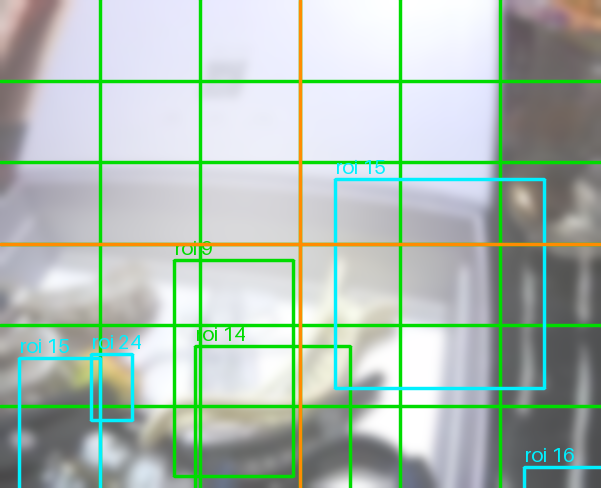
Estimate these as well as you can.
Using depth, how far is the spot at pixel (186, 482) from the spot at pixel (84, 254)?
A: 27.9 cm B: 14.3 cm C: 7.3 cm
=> B
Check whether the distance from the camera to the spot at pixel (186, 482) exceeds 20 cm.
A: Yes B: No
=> B
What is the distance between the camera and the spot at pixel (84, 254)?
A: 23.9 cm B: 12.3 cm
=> A
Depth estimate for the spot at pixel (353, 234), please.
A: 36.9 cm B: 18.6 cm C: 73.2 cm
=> B
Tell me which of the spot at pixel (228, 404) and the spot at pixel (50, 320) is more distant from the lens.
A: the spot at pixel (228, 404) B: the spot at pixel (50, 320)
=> B
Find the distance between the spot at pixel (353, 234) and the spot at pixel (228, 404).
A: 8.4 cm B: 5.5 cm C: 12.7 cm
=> A
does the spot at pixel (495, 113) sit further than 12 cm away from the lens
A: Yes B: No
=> A
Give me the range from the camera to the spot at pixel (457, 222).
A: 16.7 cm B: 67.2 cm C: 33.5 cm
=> A
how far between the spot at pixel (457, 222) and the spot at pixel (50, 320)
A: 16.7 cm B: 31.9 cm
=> A
